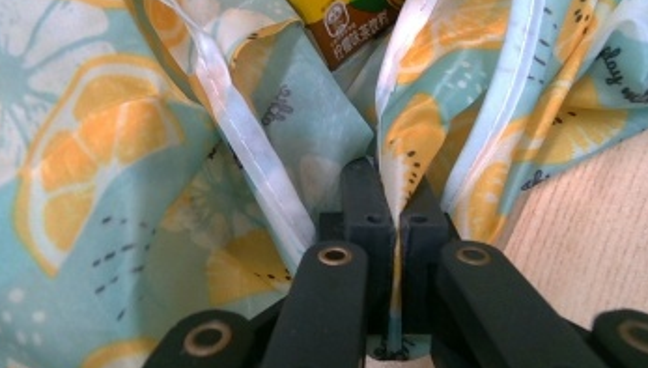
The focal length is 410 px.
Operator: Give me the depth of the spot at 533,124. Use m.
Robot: 0.087m
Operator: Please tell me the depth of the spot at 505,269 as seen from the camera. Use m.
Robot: 0.067m
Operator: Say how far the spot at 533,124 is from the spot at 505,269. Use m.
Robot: 0.038m
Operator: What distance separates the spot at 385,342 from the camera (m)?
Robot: 0.084m
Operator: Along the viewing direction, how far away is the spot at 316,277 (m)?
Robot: 0.068m
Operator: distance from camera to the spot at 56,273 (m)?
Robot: 0.075m
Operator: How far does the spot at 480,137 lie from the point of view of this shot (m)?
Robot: 0.086m
